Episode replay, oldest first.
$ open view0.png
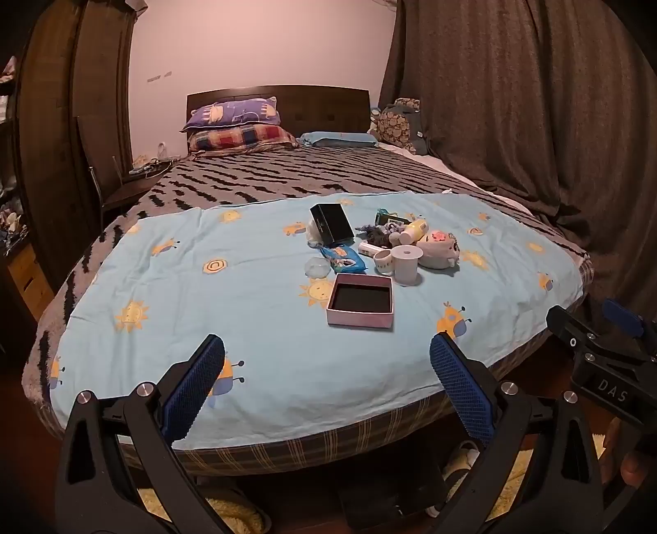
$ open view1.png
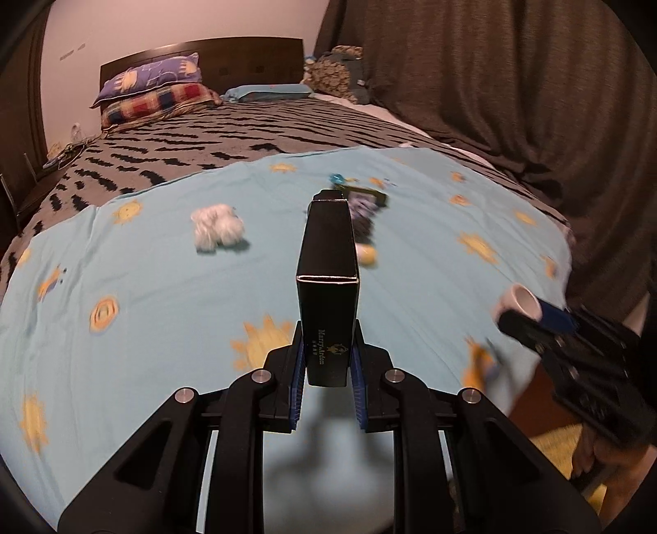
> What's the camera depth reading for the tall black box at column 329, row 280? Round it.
8 centimeters
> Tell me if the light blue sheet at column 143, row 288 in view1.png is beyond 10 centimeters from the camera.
Yes
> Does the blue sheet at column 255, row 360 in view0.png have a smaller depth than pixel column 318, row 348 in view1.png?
No
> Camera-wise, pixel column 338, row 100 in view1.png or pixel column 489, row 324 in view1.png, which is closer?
Pixel column 489, row 324 in view1.png
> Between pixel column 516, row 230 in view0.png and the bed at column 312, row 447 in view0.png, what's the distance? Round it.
73 centimeters
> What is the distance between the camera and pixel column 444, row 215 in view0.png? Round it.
61 centimeters
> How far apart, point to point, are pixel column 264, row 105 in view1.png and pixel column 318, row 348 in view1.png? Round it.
137 centimeters
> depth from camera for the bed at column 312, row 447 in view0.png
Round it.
23 centimeters
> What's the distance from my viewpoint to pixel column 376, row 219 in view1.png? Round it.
34 centimeters
